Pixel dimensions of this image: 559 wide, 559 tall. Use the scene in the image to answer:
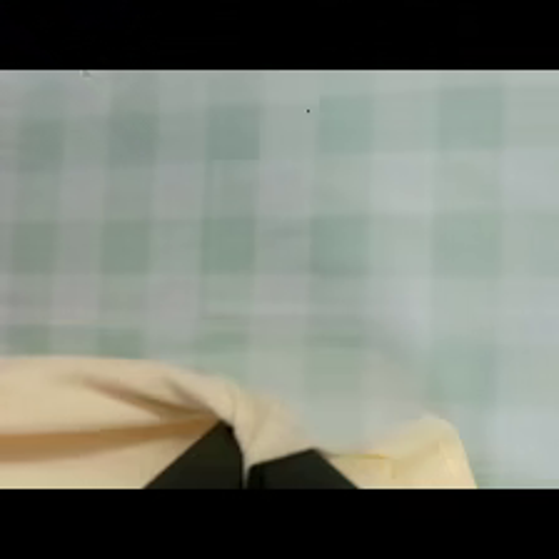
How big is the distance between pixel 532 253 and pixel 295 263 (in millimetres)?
148

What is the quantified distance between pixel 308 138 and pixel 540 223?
15.9cm

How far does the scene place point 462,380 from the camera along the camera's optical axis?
0.36 m

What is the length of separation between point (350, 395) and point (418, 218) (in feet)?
0.41

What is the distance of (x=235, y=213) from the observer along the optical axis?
41.1 cm

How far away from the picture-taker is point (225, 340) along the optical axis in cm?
40.3

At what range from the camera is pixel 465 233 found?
36.5cm

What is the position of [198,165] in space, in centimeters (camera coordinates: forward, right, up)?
(41.9, -3.3, 10.6)

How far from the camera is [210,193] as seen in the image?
0.42m

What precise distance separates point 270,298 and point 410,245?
99mm

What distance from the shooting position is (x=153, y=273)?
1.392 feet

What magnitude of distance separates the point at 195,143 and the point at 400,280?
0.581 feet

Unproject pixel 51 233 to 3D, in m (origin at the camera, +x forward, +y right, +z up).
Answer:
(0.445, -0.149, 0.060)

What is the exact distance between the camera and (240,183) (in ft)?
1.35

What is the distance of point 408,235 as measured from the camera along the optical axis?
14.82 inches

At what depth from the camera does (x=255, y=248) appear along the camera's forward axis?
40.5 cm

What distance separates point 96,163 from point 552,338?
13.38 inches

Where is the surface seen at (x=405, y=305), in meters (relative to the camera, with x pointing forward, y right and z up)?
(0.372, 0.106, 0.003)
